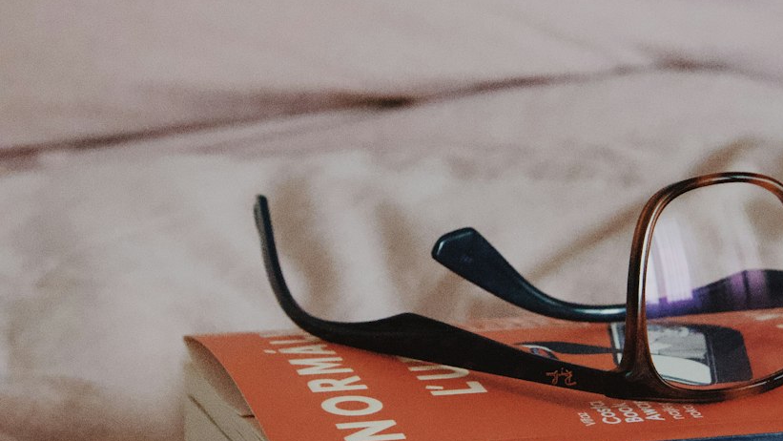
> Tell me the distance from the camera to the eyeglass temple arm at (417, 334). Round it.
31 cm.
